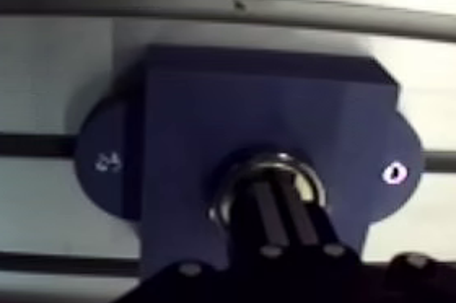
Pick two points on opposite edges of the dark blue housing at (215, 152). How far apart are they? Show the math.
Actual span ≈ 11.4 cm
Opposite edges: (76, 169), (414, 130)
Span in pixels = sqrt((414 - 76)^2 + (169 - 130)^2) = 340 px
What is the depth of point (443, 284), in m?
0.121
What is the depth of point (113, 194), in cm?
20.6
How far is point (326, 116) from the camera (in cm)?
17.9
